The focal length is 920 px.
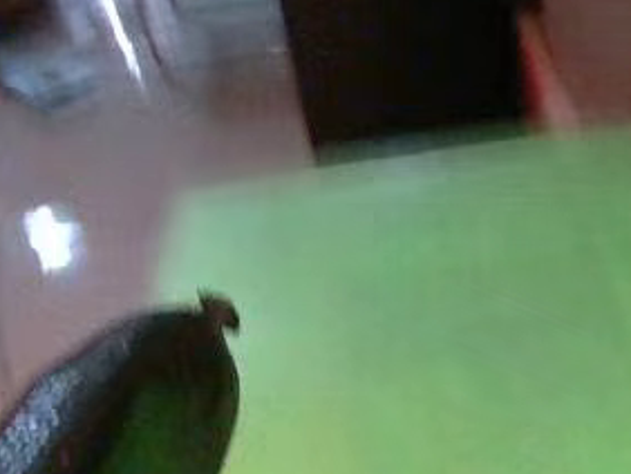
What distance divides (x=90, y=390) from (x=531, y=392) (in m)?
0.326

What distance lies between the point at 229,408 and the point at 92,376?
24mm

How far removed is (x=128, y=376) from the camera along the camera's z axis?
8.2 cm

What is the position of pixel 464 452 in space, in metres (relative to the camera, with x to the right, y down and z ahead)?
(0.060, 0.087, 0.359)

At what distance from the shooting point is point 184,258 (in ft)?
1.697

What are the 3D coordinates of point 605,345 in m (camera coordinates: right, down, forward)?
(0.131, 0.050, 0.396)

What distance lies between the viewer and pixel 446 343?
0.418 metres

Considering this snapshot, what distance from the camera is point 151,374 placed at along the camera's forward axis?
0.276 feet

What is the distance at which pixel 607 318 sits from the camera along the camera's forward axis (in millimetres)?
412

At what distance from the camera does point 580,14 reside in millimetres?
743

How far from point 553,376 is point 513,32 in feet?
1.916

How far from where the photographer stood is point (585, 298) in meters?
0.426

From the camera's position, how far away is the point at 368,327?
43.8 cm

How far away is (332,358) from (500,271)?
3.96 inches

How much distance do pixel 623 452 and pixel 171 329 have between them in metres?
0.296

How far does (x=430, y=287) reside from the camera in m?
0.457

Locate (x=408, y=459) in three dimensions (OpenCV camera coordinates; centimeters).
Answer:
(3.8, 9.0, 36.2)
